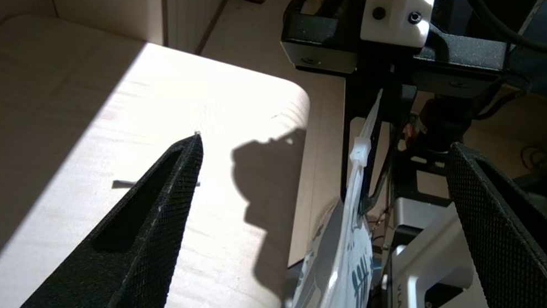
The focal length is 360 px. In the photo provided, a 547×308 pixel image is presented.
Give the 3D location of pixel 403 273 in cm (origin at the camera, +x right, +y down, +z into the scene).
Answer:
(17.8, 16.4, 47.6)

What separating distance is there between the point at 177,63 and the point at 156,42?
0.143 ft

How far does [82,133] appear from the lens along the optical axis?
34.7 centimetres

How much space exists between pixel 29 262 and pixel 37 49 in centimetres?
24.5

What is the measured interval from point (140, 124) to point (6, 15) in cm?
21.6

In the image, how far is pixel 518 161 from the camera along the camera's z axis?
5.228 feet

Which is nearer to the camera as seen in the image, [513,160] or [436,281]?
[436,281]

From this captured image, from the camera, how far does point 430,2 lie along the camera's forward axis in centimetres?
15.7

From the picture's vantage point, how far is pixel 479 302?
0.297 m

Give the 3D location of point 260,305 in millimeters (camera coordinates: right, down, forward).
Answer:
(-10, 119, 279)

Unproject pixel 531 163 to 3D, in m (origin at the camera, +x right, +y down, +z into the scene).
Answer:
(1.200, 0.043, 1.584)

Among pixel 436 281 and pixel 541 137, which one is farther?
pixel 541 137

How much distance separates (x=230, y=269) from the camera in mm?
290

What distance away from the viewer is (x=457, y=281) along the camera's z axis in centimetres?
47.1

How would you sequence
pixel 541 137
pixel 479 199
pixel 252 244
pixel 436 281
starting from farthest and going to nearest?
pixel 541 137 > pixel 436 281 > pixel 252 244 > pixel 479 199

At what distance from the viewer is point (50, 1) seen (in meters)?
0.429

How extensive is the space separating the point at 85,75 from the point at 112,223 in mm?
361

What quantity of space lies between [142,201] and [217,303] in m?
0.206

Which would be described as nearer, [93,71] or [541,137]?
[93,71]

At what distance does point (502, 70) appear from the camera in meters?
0.159

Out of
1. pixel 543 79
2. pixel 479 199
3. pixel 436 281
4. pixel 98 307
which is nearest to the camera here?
pixel 98 307

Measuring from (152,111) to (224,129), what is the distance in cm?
7.5

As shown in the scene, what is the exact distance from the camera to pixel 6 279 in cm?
25.8
